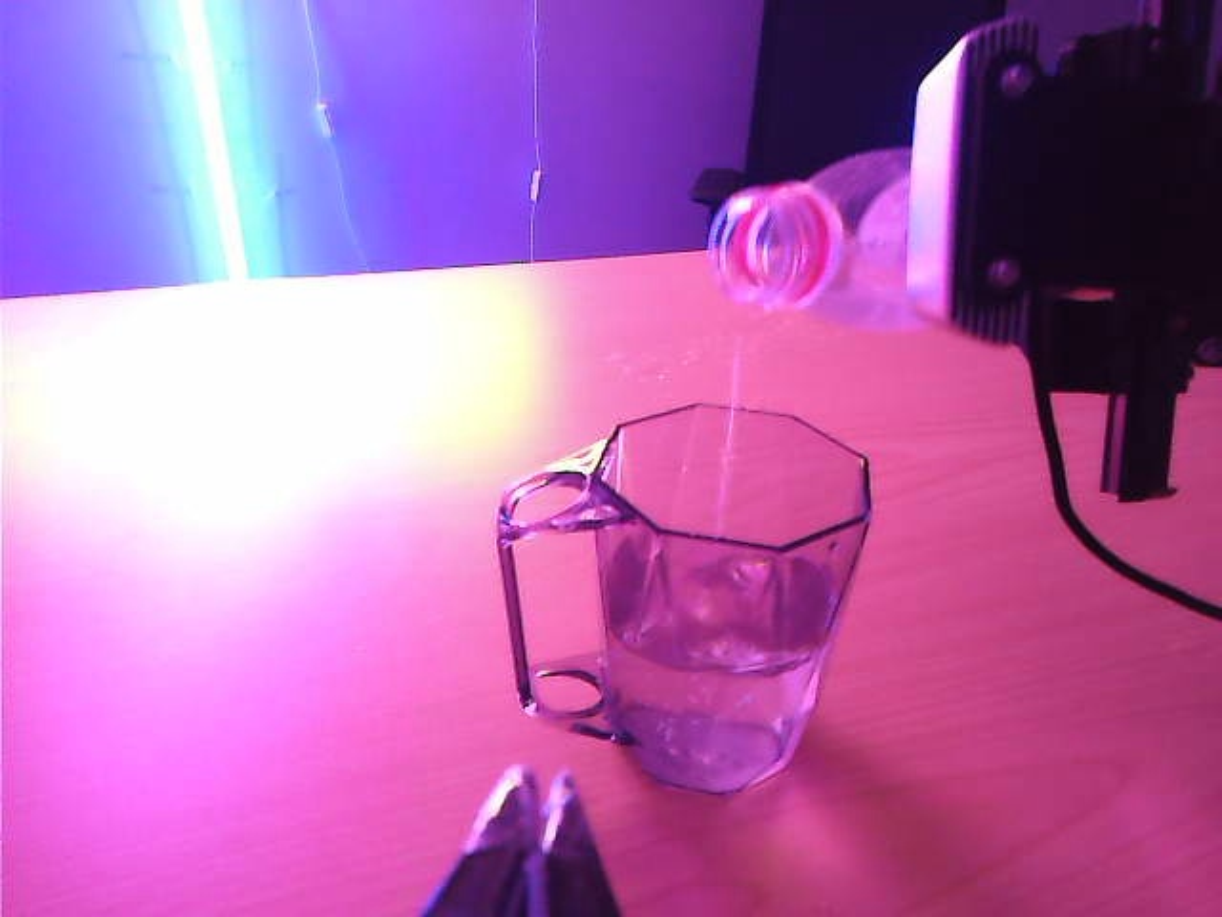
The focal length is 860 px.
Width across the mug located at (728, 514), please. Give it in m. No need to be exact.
0.10 m.
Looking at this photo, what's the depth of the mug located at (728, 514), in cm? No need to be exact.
29 cm.
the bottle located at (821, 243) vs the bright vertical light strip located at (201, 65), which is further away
The bright vertical light strip.
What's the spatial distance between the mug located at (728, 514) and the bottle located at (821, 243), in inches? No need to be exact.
4 in.
